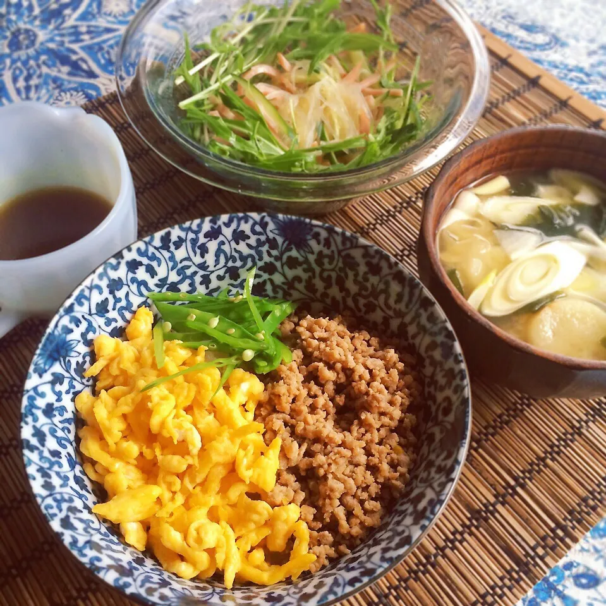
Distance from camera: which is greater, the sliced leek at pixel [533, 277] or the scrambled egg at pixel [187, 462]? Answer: sliced leek
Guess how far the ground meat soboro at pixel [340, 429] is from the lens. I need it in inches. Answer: 11.7
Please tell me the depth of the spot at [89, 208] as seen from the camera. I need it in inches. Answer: 13.7
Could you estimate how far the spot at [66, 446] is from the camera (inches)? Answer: 11.1
